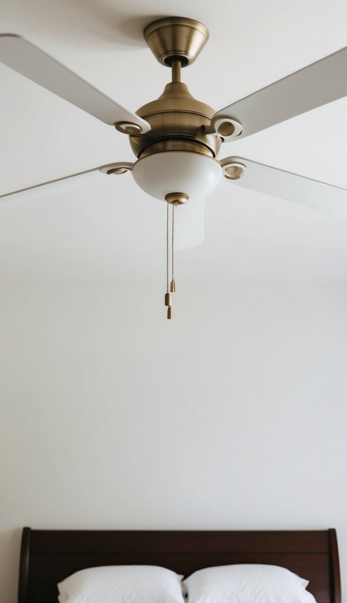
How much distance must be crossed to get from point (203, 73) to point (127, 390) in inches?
102

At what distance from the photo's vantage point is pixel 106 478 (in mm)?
4173

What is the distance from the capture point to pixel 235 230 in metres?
3.34

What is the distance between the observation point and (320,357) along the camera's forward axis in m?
4.33

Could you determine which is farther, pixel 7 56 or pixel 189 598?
pixel 189 598

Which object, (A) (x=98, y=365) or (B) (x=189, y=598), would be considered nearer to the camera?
(B) (x=189, y=598)

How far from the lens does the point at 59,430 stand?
13.9 feet

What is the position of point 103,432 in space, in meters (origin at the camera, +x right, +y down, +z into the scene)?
(-0.42, 0.78, 4.23)

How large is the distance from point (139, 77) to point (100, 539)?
287 centimetres

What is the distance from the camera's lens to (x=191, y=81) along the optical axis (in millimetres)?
2026

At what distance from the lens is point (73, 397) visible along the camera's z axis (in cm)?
427

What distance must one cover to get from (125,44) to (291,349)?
2.81 m

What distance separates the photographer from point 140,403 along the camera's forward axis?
426 cm

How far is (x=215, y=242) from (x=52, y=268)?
1028mm

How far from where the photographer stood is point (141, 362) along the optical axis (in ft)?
14.1

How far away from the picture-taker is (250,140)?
2.39m

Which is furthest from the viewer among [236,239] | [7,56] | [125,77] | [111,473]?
[111,473]

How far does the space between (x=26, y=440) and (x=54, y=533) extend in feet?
1.84

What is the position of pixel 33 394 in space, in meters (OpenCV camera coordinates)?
(-0.84, 0.56, 4.27)

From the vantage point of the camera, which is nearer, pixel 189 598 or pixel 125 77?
pixel 125 77

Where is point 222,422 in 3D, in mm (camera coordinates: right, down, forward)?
(293, 723, 4245)

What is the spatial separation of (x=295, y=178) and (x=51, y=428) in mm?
2843

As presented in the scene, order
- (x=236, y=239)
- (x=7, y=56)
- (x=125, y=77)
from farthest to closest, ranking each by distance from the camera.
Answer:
(x=236, y=239) > (x=125, y=77) > (x=7, y=56)
